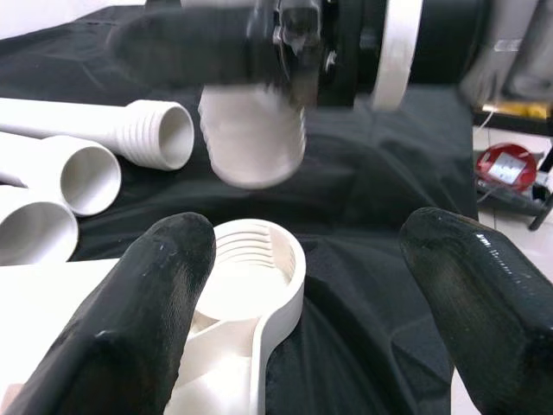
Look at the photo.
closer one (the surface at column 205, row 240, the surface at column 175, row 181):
the surface at column 205, row 240
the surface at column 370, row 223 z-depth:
19.5 cm
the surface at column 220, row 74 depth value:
12.0 cm
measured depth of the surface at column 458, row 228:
7.6 cm
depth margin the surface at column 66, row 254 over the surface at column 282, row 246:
2.5 cm
